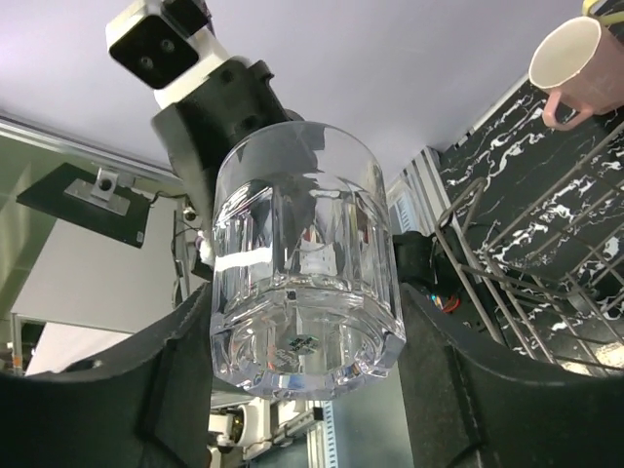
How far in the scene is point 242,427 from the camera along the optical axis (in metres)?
1.081

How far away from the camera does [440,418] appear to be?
0.090 m

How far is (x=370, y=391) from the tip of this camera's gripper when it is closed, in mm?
687

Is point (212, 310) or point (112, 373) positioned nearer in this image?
point (112, 373)

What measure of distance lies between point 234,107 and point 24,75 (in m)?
0.626

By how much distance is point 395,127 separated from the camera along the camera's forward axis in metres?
0.770

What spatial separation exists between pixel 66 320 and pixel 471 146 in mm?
2126

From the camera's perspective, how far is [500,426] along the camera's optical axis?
6.1 cm

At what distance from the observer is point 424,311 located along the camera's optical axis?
0.352ft

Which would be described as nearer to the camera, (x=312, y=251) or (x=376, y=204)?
(x=312, y=251)

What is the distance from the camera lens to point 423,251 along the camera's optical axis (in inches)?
22.78

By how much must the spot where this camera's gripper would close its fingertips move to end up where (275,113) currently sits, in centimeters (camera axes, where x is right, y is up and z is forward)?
(-2.3, 9.7, 8.9)

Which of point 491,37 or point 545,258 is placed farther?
point 491,37

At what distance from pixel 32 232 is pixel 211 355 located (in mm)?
3948

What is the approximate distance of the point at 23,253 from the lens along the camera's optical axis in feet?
11.372

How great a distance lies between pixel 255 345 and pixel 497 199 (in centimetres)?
58.9

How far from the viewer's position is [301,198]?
138mm

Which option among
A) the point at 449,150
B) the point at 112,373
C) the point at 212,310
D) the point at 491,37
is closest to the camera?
the point at 112,373

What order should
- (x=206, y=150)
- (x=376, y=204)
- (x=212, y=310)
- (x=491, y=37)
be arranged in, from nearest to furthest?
(x=212, y=310) < (x=376, y=204) < (x=206, y=150) < (x=491, y=37)

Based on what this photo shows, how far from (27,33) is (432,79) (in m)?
0.660

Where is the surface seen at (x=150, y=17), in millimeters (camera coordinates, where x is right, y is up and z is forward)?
(-94, 126, 216)

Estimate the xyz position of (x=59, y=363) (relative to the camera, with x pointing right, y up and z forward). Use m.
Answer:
(-1.568, -0.766, 2.313)

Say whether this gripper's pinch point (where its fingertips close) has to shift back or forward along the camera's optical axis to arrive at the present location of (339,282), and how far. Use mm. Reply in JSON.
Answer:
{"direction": "back", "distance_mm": 29}

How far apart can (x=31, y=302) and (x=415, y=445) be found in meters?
2.377

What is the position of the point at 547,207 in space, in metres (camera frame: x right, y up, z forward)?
(0.327, 0.044, 0.534)

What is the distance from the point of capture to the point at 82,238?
2230 mm

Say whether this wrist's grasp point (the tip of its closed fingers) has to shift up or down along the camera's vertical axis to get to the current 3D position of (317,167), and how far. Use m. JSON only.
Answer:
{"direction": "up", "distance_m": 0.047}
